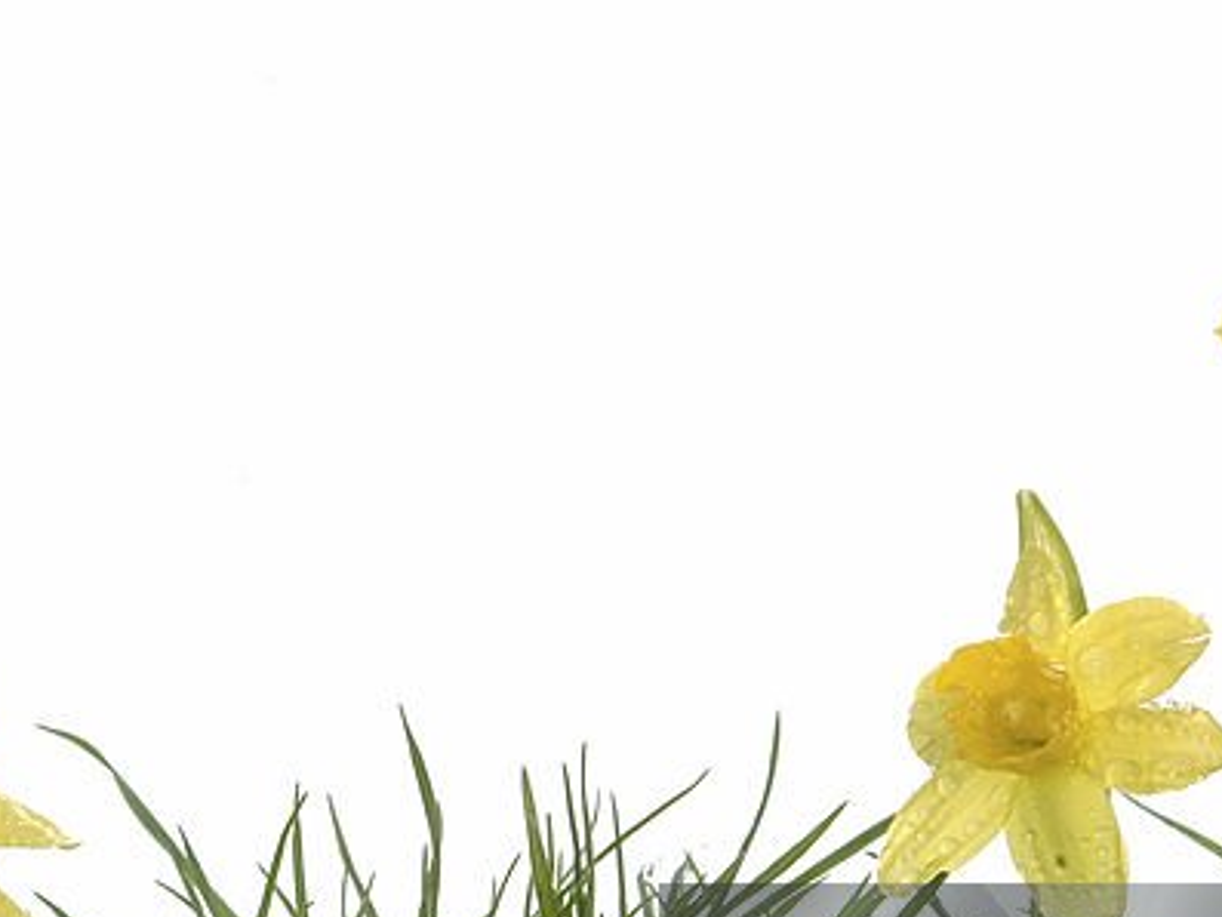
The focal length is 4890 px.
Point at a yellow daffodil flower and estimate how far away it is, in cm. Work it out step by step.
Location: (1051, 736)
Edges: (915, 884), (1128, 598)
Span in pixels = sqrt((1128 - 915)^2 + (884 - 598)^2) = 357 px
True span ≈ 4.5 cm
Distance from the camera = focal length * true span / span in pixels = 4890 * 4.5 / 357 = 61.6 cm
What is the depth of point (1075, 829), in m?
0.620
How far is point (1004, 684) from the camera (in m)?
0.614
